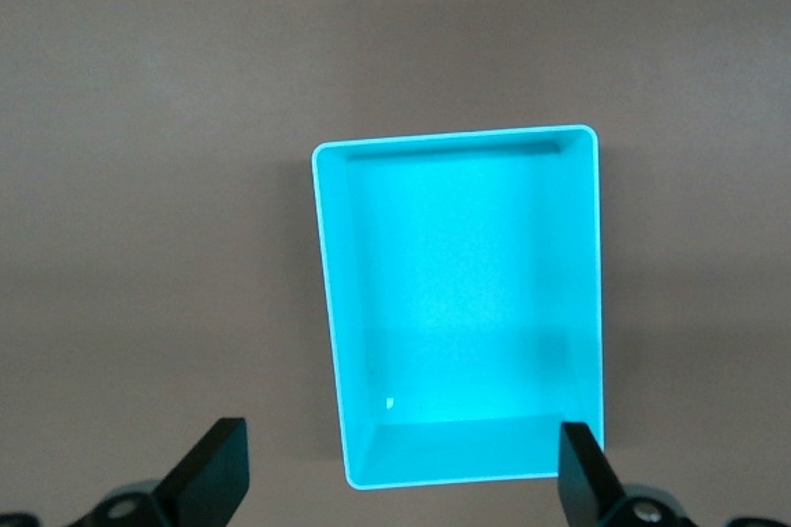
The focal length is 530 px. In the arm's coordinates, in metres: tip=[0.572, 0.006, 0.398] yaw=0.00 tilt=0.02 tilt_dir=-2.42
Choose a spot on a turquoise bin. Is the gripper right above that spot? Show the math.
Turquoise bin: at (460, 237)
Where the gripper would land: (434, 247)
Offset right in the image ≈ 0.027 m
Offset up in the image ≈ 0.010 m
Image right, in the arm's axes = (cos(yaw), sin(yaw)) = (cos(0.00), sin(0.00)) = (1.000, 0.000)
Image up, in the arm's axes = (-sin(yaw), cos(yaw)) = (0.000, 1.000)
Move = offset right · image right + offset up · image up = 0.027 · (1.000, 0.000) + 0.010 · (0.000, 1.000) = (0.027, 0.010) m
Target = tip + move = (0.572, 0.006) + (0.027, 0.010) = (0.599, 0.016) m
Distance to move = √(0.027² + 0.010²) = 0.029 m
Lined up (within 0.02 m)? 0.029 ≥ 0.02, so no
